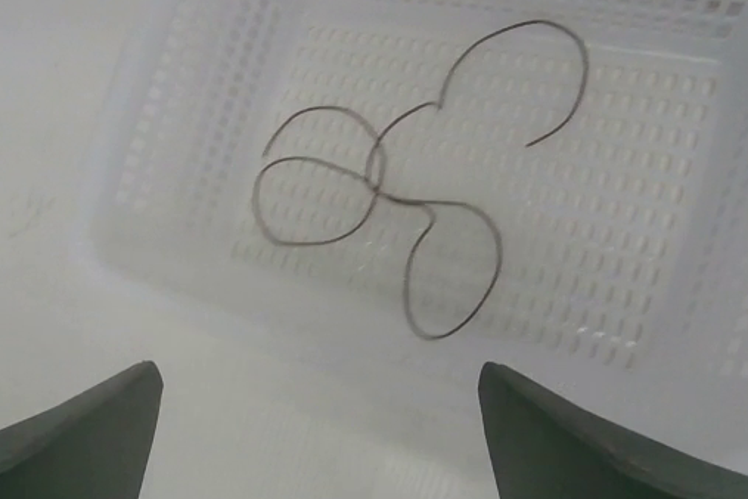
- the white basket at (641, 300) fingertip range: 266 mm
